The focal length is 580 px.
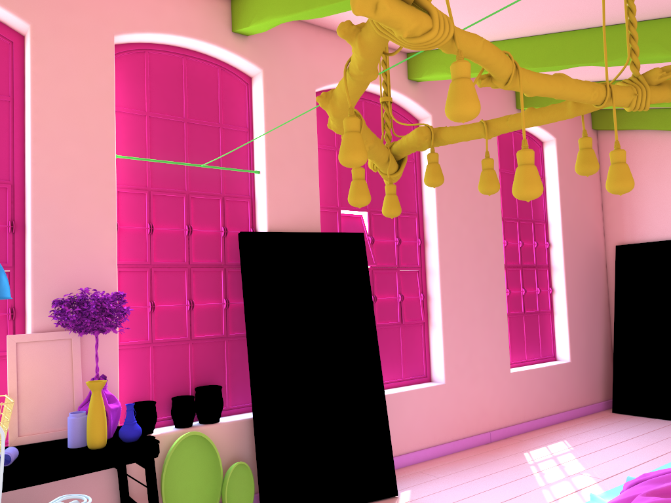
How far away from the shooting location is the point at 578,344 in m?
7.52

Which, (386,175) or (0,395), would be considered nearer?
(386,175)

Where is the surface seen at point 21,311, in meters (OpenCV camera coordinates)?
(-2.10, 0.36, 3.89)

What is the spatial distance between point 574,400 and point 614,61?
4.59m

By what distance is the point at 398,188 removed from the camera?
240 inches

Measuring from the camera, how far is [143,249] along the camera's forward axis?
4.43 metres

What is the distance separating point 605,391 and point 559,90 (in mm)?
6768

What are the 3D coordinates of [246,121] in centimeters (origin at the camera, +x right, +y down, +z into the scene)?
(-78, -119, 506)

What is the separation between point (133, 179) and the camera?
4425 millimetres

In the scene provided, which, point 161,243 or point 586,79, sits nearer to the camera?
point 161,243

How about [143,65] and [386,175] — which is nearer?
[386,175]

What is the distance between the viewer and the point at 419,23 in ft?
5.20

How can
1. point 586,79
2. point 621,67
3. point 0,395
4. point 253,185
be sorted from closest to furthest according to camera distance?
point 0,395
point 253,185
point 621,67
point 586,79

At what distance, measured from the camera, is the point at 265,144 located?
491cm

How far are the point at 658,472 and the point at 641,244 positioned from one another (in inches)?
161

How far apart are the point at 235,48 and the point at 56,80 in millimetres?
1461

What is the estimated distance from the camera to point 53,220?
386 centimetres

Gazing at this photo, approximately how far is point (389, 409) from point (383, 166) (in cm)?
312

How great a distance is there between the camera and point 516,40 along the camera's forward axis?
16.2ft

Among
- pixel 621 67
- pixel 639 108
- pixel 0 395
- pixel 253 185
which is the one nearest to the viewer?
pixel 639 108

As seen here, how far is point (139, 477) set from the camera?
4.07 meters

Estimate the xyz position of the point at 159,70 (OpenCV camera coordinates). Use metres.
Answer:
(-1.40, -1.49, 4.62)

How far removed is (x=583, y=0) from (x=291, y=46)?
7.91ft
